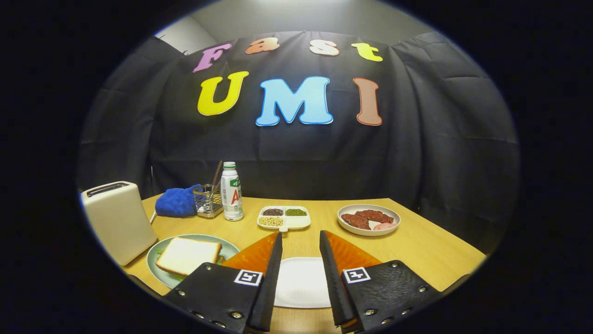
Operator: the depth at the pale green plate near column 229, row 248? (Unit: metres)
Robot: The depth of the pale green plate near column 229, row 248 is 0.252m.
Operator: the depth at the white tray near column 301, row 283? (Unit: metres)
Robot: The depth of the white tray near column 301, row 283 is 0.189m.
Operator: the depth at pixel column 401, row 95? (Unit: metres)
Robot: The depth of pixel column 401, row 95 is 0.617m.
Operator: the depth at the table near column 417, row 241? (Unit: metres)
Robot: The depth of the table near column 417, row 241 is 0.280m.
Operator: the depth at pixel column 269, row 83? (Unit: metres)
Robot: The depth of pixel column 269, row 83 is 0.629m.
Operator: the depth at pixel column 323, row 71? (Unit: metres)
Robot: The depth of pixel column 323, row 71 is 0.617m.
